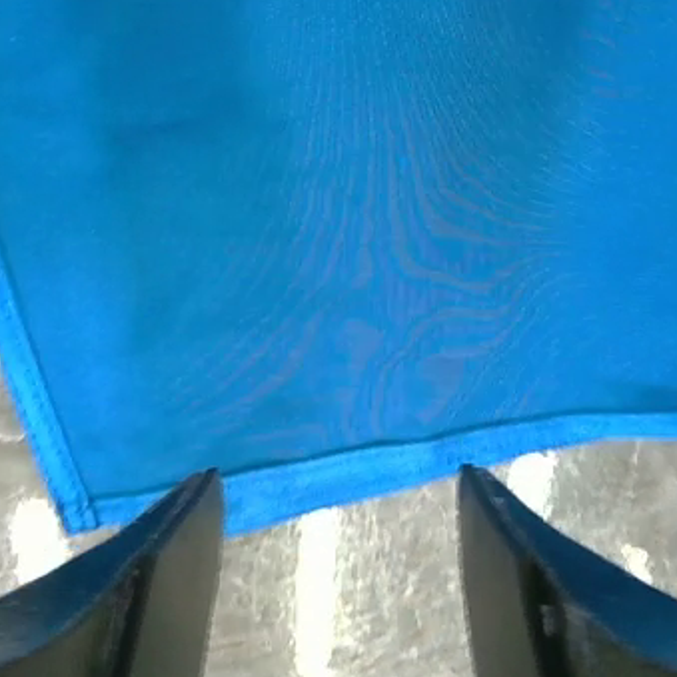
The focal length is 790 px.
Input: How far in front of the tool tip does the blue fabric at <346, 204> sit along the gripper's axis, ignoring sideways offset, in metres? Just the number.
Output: 0.076
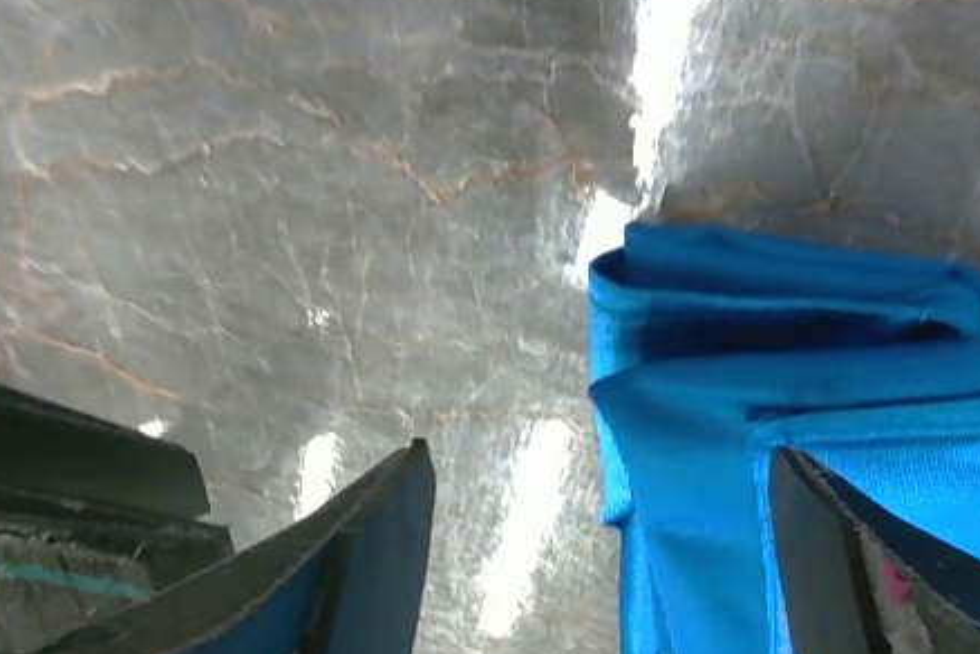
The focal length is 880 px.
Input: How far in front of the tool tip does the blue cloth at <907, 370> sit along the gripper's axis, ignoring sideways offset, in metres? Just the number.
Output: 0.013
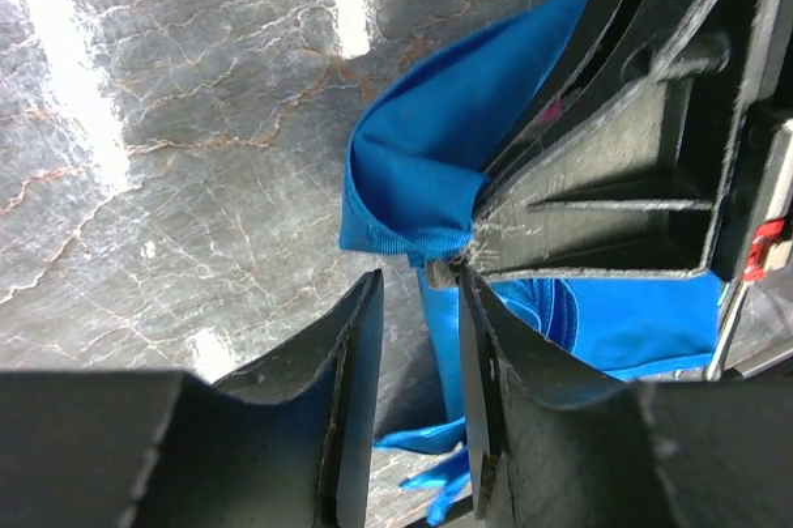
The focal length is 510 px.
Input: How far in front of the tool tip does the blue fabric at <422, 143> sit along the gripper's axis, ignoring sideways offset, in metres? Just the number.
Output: 0.036
